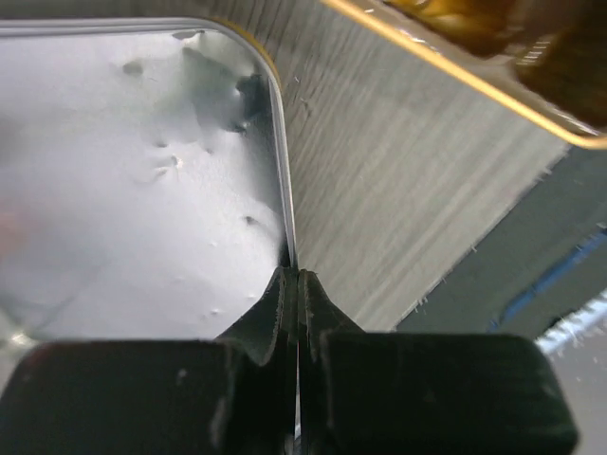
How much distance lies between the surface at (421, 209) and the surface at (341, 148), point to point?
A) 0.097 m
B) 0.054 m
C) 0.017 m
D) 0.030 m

B) 0.054 m

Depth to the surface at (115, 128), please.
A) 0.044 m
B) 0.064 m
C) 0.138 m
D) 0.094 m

C) 0.138 m

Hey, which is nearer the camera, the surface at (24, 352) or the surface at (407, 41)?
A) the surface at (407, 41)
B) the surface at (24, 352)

A) the surface at (407, 41)

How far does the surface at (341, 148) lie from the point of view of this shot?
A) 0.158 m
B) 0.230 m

A) 0.158 m

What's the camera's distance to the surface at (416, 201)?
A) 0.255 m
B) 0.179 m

B) 0.179 m

